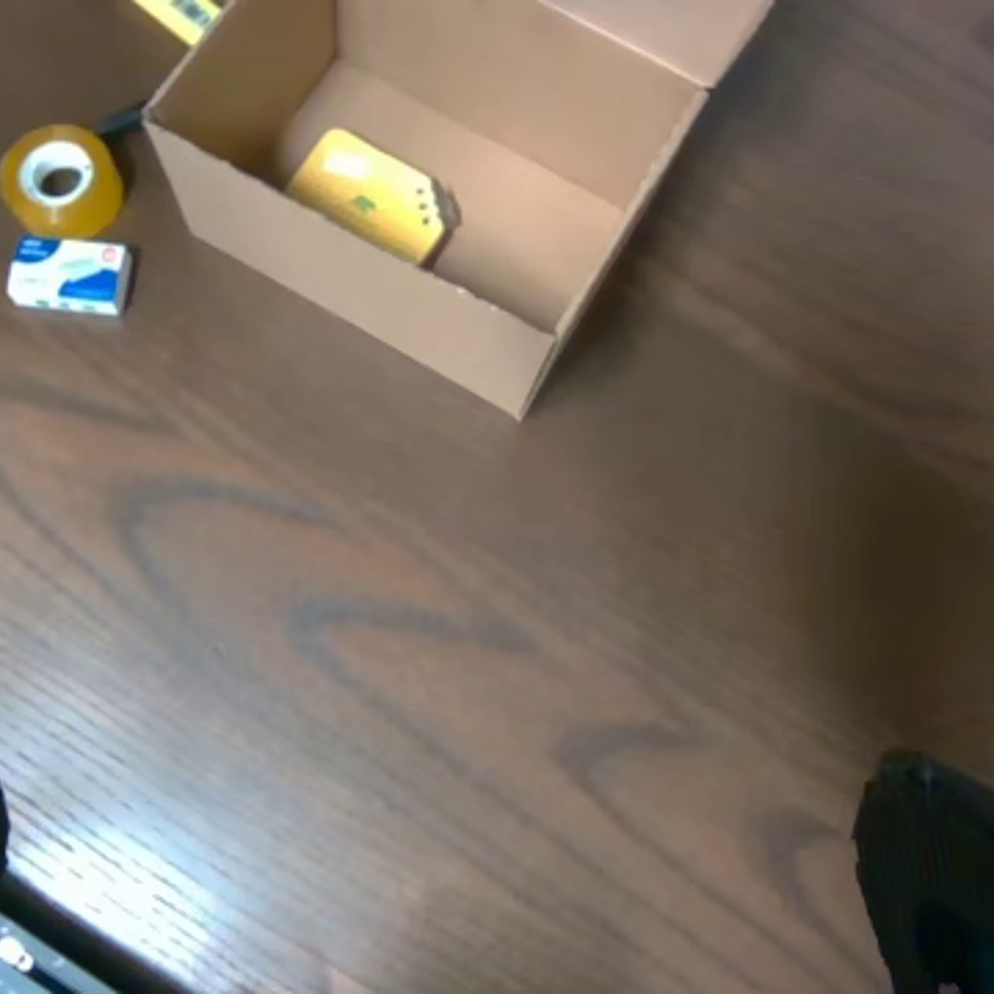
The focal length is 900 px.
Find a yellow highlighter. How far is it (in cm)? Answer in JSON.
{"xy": [385, 202], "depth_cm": 44.2}
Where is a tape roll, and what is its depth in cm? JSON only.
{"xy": [59, 180], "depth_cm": 44.6}
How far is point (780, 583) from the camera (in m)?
0.422
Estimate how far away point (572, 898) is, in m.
0.386
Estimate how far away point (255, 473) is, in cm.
42.4
